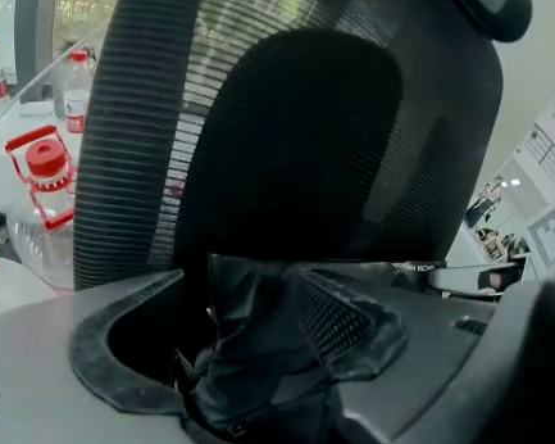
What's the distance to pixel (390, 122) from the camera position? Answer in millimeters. 127mm, roughly.
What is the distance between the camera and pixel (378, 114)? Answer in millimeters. 119mm from the camera.
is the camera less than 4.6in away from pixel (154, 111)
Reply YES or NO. YES
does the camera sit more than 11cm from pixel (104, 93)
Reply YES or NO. NO
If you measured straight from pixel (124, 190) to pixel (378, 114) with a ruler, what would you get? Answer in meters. Around 0.160m, point to point.
